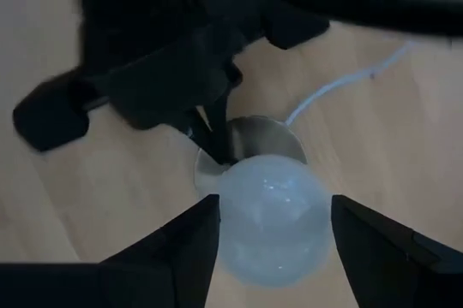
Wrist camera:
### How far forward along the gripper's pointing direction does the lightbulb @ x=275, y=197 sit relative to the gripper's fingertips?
0.3 in

